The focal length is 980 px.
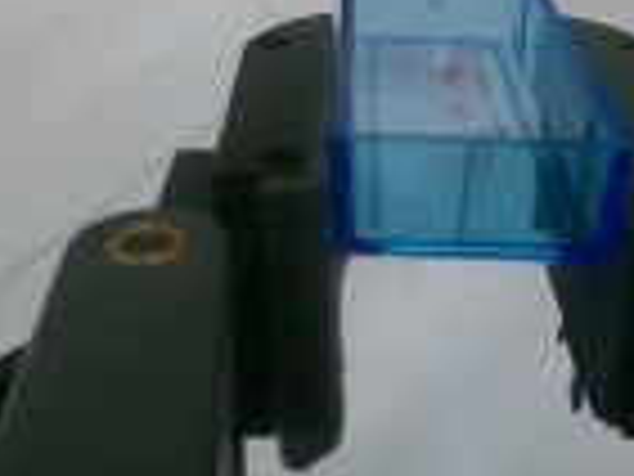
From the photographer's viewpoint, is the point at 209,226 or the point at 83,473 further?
the point at 209,226

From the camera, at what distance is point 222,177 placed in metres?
0.09

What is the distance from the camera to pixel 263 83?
10.0 cm

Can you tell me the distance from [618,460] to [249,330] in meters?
0.11

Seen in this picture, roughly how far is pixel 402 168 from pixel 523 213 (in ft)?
0.04

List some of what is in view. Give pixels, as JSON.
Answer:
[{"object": "small see-through blue plastic box", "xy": [465, 119]}]

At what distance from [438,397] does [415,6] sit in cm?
8.6

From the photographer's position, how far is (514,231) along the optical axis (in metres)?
0.09

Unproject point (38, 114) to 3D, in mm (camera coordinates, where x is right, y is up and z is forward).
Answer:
(-55, 25, 195)

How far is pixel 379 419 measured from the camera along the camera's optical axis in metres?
0.18

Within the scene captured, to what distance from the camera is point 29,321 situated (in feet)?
0.59

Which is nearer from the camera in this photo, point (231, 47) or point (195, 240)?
point (195, 240)

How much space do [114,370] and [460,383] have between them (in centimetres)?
12.3

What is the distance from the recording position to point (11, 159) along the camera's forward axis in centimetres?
19.1

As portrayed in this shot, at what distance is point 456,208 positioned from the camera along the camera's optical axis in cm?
8.9

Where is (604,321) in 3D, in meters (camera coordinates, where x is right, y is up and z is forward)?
(0.028, -0.008, 0.092)

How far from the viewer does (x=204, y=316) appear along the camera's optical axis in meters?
0.07

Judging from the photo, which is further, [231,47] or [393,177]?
[231,47]
